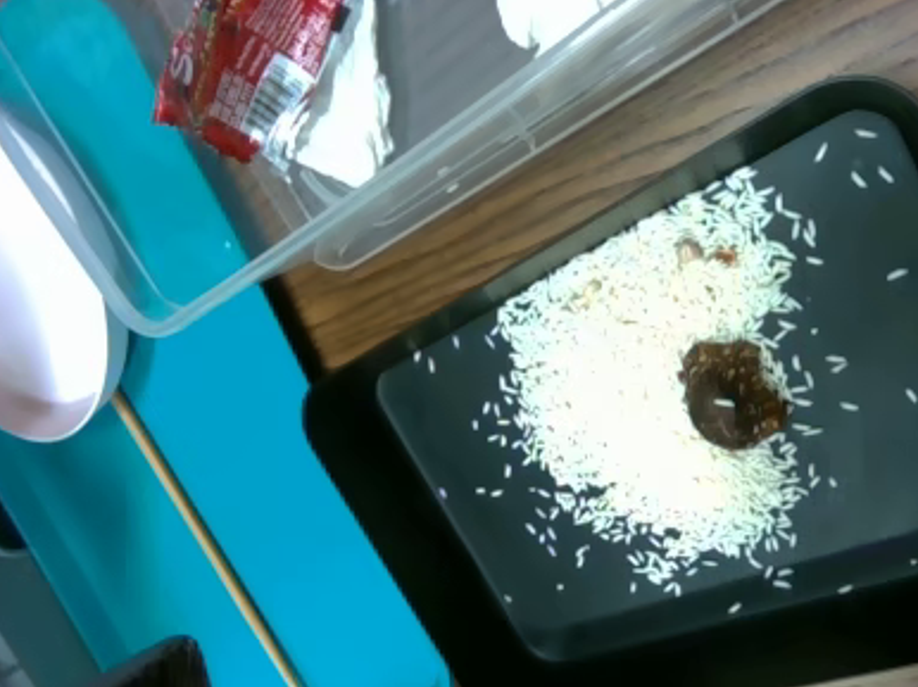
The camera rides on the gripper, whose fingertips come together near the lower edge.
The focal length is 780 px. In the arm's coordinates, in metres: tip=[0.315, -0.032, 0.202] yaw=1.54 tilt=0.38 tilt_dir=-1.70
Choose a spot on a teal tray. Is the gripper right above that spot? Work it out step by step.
Teal tray: at (215, 381)
Where the gripper would land: (794, 289)
Error right in the picture ~ -0.291 m
Error up in the picture ~ -0.079 m
Picture right, in the arm's axes = (cos(yaw), sin(yaw)) = (cos(1.54), sin(1.54)) = (0.031, 1.000)
Picture up, in the arm's axes = (-sin(yaw), cos(yaw)) = (-1.000, 0.031)
Move = error right * picture right + error up * picture up = -0.291 * (0.031, 1.000) + (-0.079) * (-1.000, 0.031) = (0.070, -0.293) m
New position = tip + move = (0.315, -0.032) + (0.070, -0.293) = (0.385, -0.325) m
Length of the move = sqrt(0.070**2 + (-0.293)**2) = 0.301 m
Lined up (within 0.02 m)? 0.301 >= 0.02, so no
